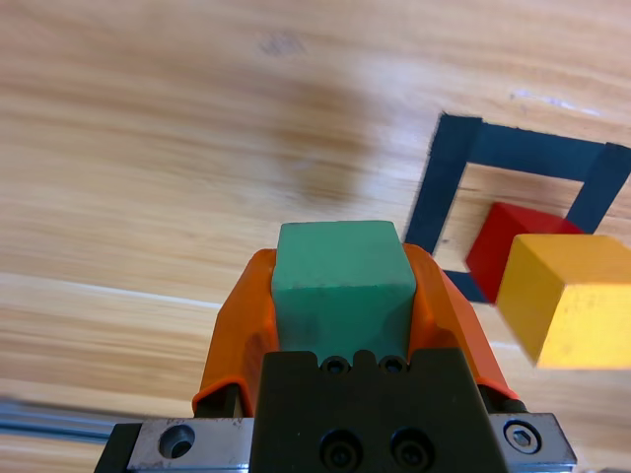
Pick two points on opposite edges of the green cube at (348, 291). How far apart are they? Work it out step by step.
Physical size ≈ 4.2 cm
Edges: (272, 293), (414, 290)
Size in the image = sqrt((414 - 272)^2 + (293 - 290)^2) = 142 px
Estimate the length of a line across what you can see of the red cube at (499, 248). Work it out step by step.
Physical size ≈ 4.9 cm
Edges: (469, 273), (545, 212)
Size in the image = sqrt((545 - 469)^2 + (273 - 212)^2) = 97 px
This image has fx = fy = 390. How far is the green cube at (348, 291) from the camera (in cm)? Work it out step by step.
Depth = focal length * physical size / size in the image = 390 * 4.2 / 142 = 11.5 cm
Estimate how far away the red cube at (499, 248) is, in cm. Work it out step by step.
Depth = focal length * physical size / size in the image = 390 * 4.9 / 97 = 19.7 cm
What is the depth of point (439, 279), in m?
0.12
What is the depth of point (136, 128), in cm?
18.4
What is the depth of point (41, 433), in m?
0.27
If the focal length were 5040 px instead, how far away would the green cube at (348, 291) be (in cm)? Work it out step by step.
Depth = focal length * physical size / size in the image = 5040 * 4.2 / 142 = 149.1 cm
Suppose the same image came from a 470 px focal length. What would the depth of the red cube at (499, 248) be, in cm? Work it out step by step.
Depth = focal length * physical size / size in the image = 470 * 4.9 / 97 = 23.7 cm
